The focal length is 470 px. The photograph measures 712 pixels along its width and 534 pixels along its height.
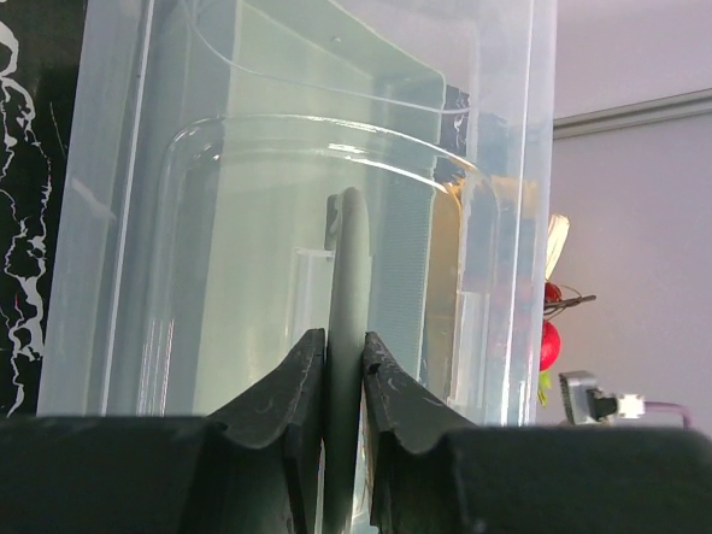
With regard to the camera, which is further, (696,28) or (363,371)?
(696,28)

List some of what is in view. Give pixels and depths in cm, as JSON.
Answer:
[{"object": "lid handle", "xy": [347, 259], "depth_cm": 9.6}]

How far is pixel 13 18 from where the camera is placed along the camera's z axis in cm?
31.1

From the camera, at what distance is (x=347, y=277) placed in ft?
0.310

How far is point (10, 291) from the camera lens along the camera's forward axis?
31.0 cm

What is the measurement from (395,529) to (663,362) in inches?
32.29

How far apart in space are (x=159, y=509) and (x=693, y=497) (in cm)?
3.5

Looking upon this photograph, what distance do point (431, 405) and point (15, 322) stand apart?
33.6 centimetres

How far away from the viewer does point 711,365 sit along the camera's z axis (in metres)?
0.686

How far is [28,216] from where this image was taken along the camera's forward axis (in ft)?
1.042

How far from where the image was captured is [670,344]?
72.2cm

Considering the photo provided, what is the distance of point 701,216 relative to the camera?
698 mm

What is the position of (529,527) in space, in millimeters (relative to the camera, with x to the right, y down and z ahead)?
(11, 17, 29)

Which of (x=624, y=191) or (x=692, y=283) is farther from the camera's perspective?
(x=624, y=191)

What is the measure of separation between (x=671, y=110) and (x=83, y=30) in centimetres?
77.2

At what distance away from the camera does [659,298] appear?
2.405ft

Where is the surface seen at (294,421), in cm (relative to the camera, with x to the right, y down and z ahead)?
(-1.0, 2.5, 7.4)

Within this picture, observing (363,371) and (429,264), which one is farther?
(429,264)
